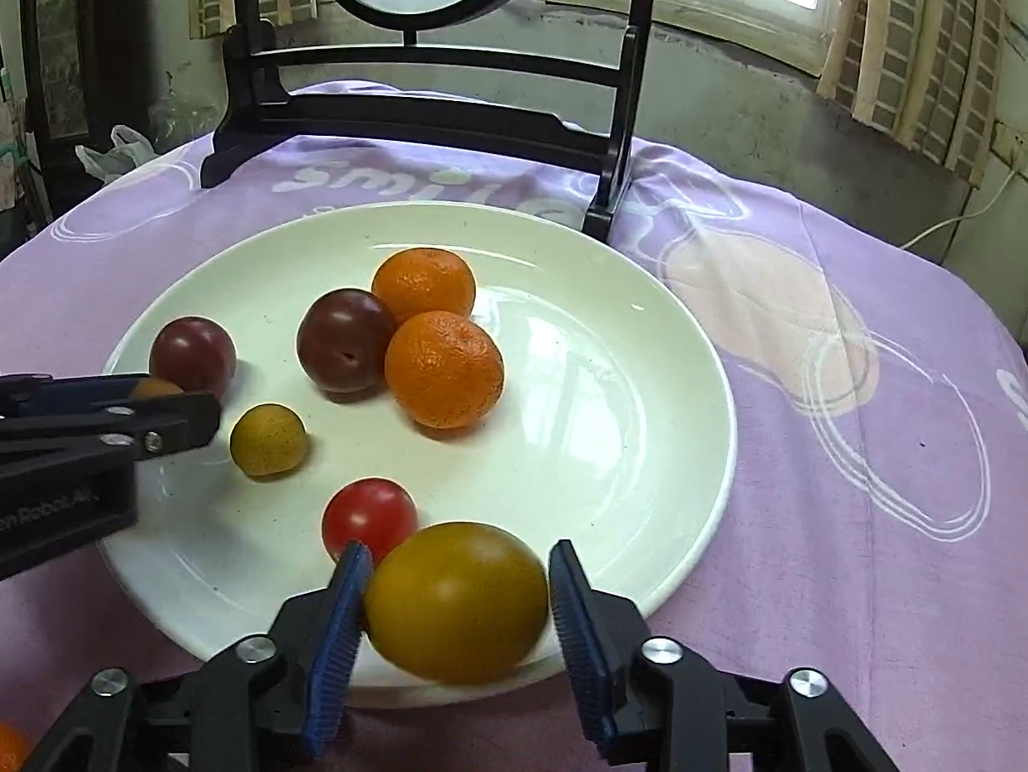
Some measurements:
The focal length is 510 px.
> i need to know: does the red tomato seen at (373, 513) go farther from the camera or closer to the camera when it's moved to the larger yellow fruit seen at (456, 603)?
closer
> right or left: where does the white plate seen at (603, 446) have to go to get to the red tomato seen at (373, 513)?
left
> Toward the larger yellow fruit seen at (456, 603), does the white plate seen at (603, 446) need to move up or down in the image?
down
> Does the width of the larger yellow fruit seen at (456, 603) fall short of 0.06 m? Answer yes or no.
Yes.
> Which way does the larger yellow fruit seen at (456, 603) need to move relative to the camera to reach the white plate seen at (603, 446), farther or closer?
farther
